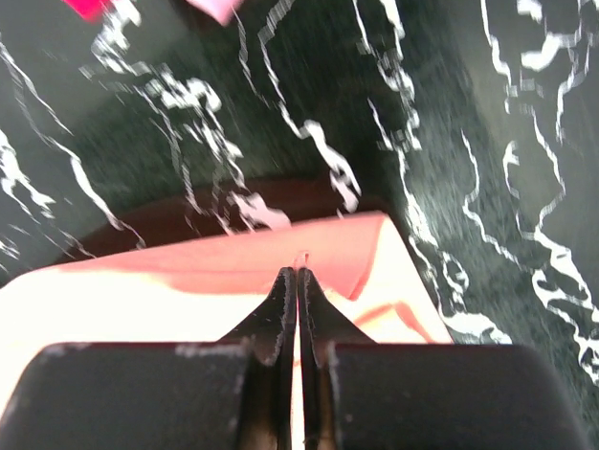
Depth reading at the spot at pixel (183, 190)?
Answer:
Approximately 22.3 centimeters
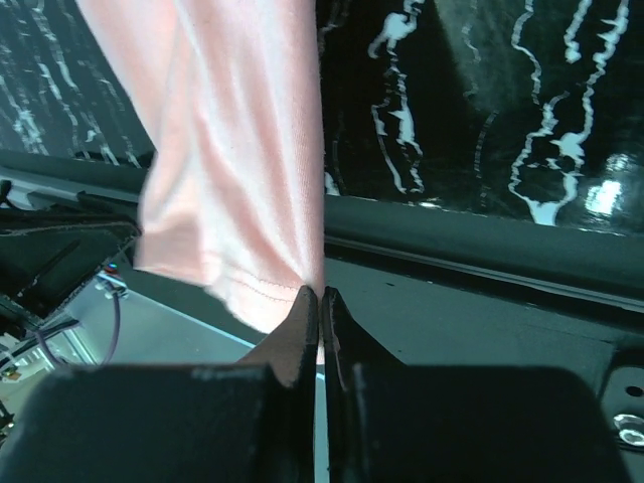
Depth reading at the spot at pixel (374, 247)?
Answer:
Approximately 22.6 centimeters
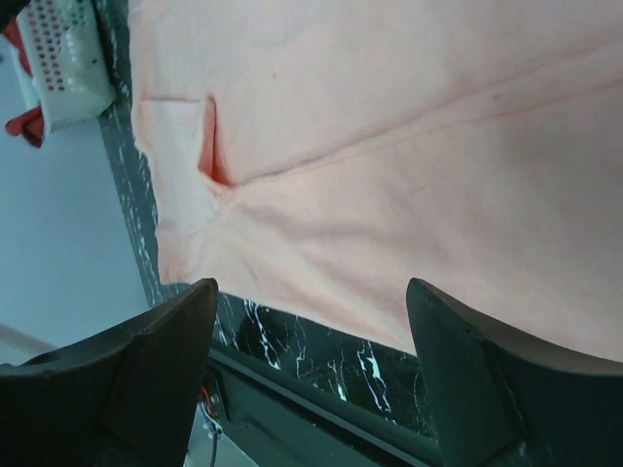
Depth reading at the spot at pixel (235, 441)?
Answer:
Approximately 55.3 centimeters
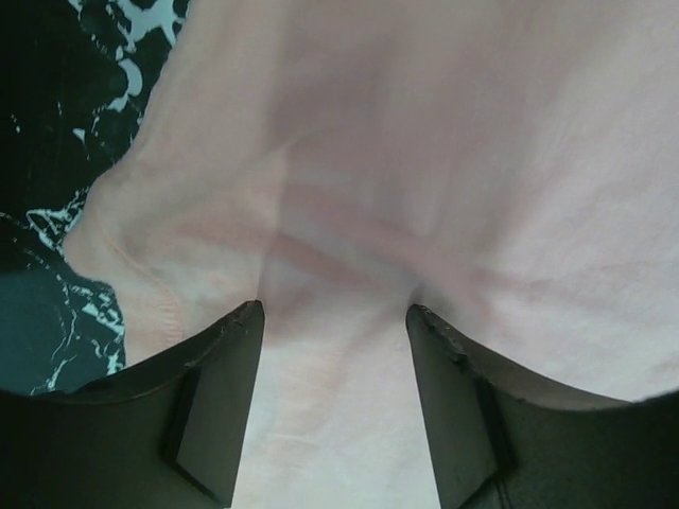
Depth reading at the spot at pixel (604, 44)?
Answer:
Approximately 10.7 centimeters
